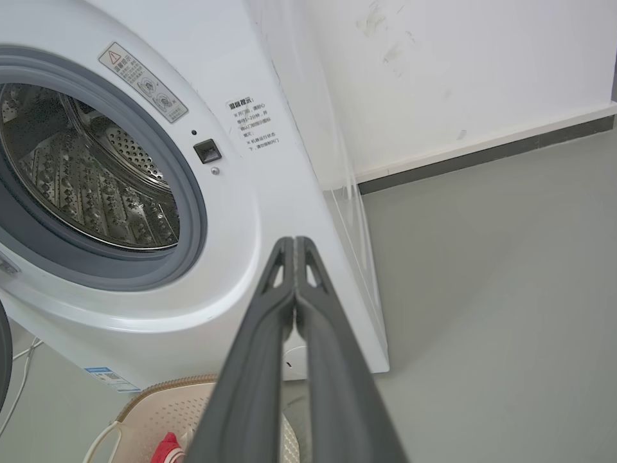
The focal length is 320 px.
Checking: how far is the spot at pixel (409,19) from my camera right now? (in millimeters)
The spot at pixel (409,19) sits about 717 millimeters away.
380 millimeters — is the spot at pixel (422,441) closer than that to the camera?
No
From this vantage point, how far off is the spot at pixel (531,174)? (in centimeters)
82.5 centimeters or so.
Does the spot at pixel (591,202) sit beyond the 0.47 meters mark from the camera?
Yes
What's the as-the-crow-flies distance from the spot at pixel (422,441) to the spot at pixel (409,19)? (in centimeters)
Roughly 83.8 centimeters in a straight line.
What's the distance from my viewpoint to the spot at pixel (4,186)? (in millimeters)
The camera is 428 millimeters from the spot at pixel (4,186).
